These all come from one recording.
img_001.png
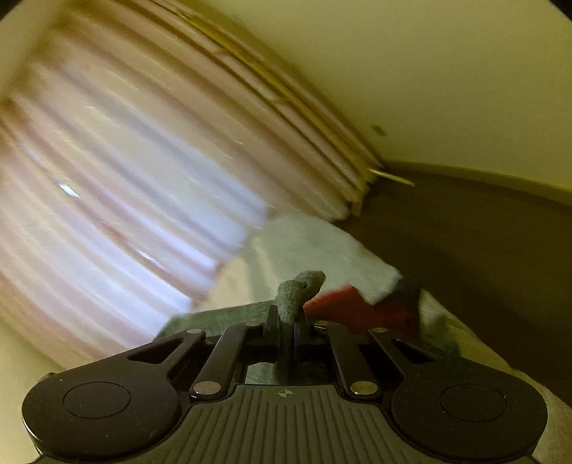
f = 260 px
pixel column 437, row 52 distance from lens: 0.58 m
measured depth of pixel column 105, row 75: 1.10 m
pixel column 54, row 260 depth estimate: 1.36 m
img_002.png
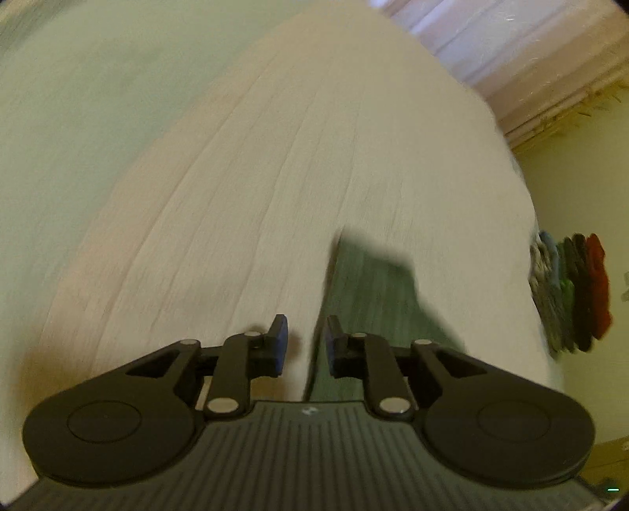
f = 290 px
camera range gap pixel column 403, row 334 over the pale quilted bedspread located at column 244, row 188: 0.03 m
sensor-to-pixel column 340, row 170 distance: 0.25 m
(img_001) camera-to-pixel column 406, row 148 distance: 1.30 m
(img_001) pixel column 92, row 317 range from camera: 1.56 m
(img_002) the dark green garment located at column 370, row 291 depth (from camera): 0.21 m
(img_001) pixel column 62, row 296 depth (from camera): 1.44 m
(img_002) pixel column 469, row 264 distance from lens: 0.33 m
